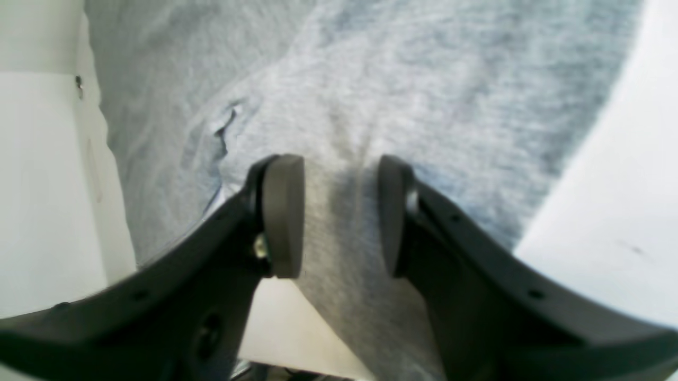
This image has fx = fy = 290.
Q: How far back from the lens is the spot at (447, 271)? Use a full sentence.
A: The spot at (447, 271) is at a depth of 7.3 centimeters.
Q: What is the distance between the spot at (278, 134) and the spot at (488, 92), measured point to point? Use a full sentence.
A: Measured point to point, the spot at (278, 134) and the spot at (488, 92) are 9.3 centimeters apart.
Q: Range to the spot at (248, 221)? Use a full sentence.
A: Looking through the camera, the spot at (248, 221) is about 8.4 centimeters away.
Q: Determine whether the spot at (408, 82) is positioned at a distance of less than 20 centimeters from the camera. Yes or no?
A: Yes.
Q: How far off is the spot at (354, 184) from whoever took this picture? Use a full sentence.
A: From the lens, the spot at (354, 184) is about 11.9 centimeters away.
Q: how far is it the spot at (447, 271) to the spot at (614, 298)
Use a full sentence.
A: Between the spot at (447, 271) and the spot at (614, 298), the distance is 5.4 centimeters.
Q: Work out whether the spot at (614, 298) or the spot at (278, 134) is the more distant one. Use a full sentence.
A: Between the spot at (614, 298) and the spot at (278, 134), the more distant from the lens is the spot at (278, 134).
